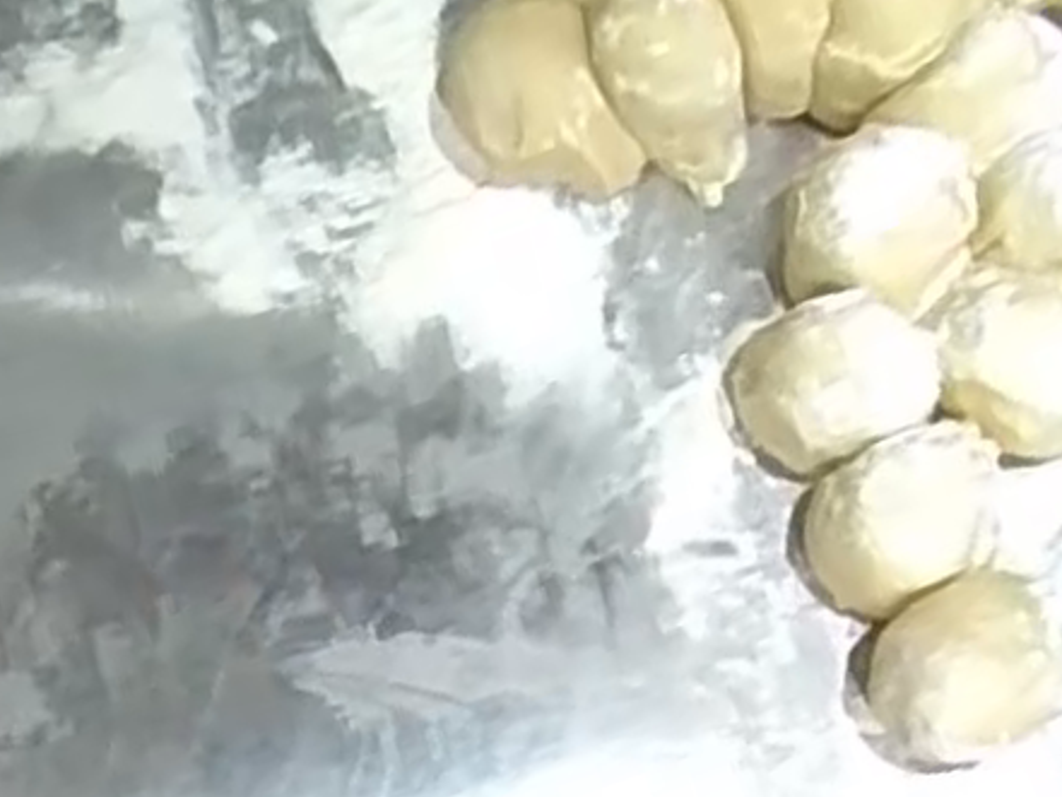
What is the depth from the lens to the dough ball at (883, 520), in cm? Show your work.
Opposite edges: (799, 568), (998, 453)
Actual size parallel to the image plane ≈ 6.8 cm
Size in pixels = sqrt((998 - 799)^2 + (568 - 453)^2) = 230 px
Focal length ≈ 1650 px
Distance = focal length * actual size / size in pixels = 1650 * 6.8 / 230 = 48.8 cm
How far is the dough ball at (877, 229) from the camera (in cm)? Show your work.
Opposite edges: (780, 218), (978, 218)
Actual size parallel to the image plane ≈ 6.0 cm
Size in pixels = 978 - 780 = 198 px
Distance = focal length * actual size / size in pixels = 1650 * 6.0 / 198 = 50.0 cm
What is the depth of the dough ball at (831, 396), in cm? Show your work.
Opposite edges: (735, 430), (928, 332)
Actual size parallel to the image plane ≈ 6.5 cm
Size in pixels = sqrt((928 - 735)^2 + (430 - 332)^2) = 216 px
Distance = focal length * actual size / size in pixels = 1650 * 6.5 / 216 = 49.7 cm
